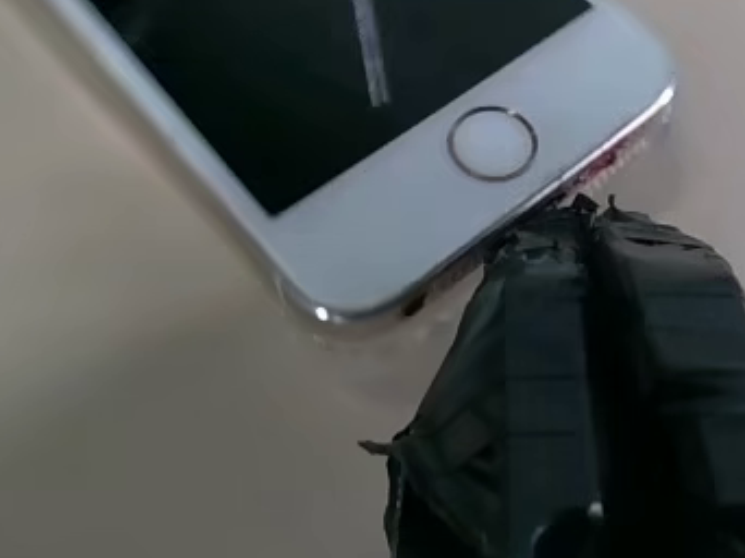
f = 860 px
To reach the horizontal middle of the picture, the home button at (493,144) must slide left.
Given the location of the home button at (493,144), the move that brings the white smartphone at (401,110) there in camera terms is 0.01 meters right, 0.00 meters down and 0.00 meters back.
